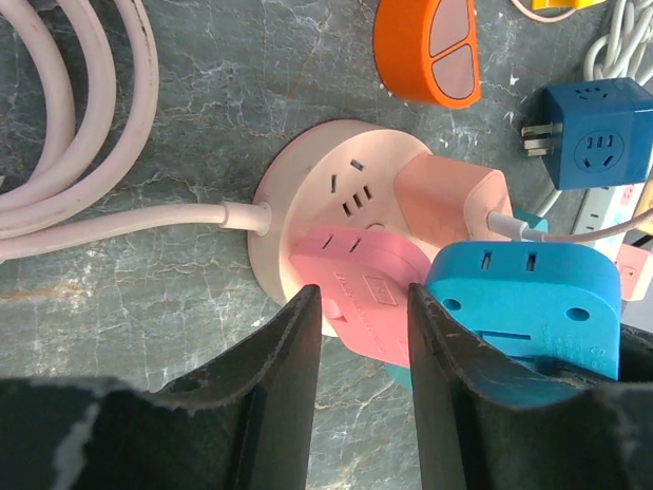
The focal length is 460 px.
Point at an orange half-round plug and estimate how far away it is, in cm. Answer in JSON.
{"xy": [424, 25], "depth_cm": 19.0}
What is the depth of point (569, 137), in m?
0.299
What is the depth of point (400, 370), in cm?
29.7
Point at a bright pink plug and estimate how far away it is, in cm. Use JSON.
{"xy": [362, 263], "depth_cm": 16.0}
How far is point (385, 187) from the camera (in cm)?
20.5
